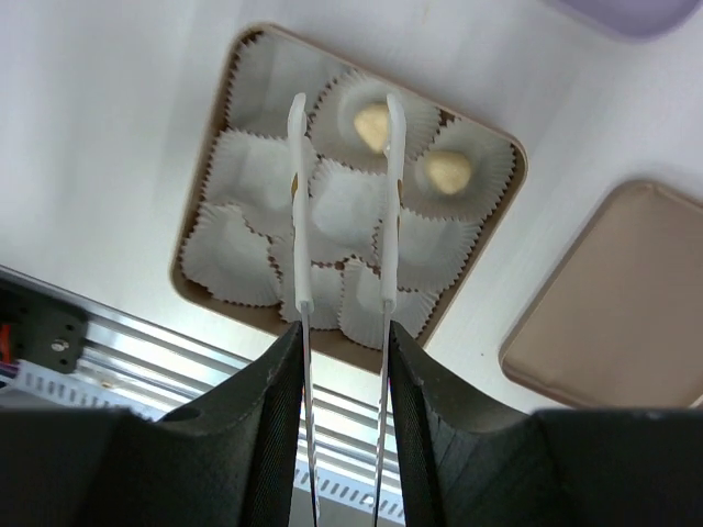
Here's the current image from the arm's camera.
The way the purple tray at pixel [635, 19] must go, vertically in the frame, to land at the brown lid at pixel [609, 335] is down.
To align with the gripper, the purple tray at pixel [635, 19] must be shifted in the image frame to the left.
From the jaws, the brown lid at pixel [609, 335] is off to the right as seen in the photo.
